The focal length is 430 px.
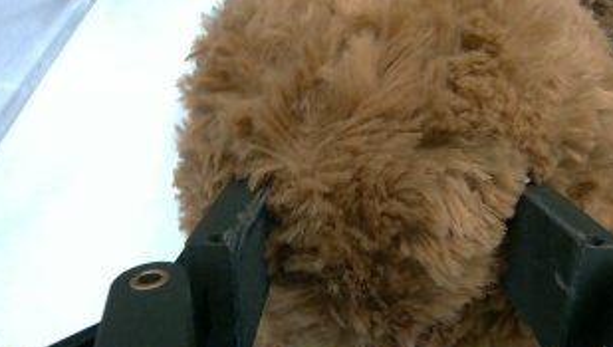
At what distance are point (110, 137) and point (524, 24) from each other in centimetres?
20.7

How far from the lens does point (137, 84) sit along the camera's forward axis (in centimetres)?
24.7

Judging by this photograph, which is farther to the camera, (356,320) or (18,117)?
(18,117)

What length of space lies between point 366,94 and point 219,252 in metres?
0.041

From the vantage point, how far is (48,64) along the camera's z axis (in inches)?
10.29

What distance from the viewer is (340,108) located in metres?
0.085

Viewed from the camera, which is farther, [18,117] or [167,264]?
[18,117]

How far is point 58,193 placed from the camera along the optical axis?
0.717ft

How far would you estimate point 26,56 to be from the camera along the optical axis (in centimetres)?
26.6

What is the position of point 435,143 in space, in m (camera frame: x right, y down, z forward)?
(0.025, -0.006, 0.082)

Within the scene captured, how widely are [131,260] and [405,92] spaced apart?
159 mm

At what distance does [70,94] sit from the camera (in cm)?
24.9

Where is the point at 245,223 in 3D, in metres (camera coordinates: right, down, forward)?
(-0.010, 0.009, 0.076)

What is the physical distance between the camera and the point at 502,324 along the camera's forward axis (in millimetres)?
89

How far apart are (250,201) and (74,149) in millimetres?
183

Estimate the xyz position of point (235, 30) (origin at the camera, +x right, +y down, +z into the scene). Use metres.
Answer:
(-0.015, -0.031, 0.096)

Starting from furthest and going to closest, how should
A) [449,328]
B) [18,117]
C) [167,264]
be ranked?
[18,117] > [449,328] > [167,264]

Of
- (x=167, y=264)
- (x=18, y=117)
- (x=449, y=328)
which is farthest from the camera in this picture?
(x=18, y=117)

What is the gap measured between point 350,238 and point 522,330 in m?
0.043

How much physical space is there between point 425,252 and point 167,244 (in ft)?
0.482

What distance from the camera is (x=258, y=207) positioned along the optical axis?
83mm

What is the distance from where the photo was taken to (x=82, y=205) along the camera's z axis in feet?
0.702

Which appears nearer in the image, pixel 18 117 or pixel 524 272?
pixel 524 272
